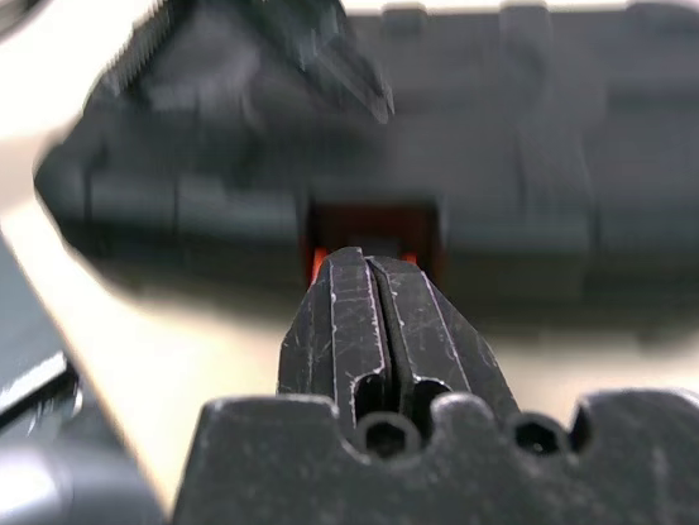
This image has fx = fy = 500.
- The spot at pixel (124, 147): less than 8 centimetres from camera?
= No.
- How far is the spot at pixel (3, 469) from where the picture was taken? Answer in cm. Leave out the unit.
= 35.3
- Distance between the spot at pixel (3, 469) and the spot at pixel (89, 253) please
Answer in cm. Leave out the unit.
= 28.2
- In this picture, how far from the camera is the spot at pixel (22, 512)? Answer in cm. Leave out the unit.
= 34.6
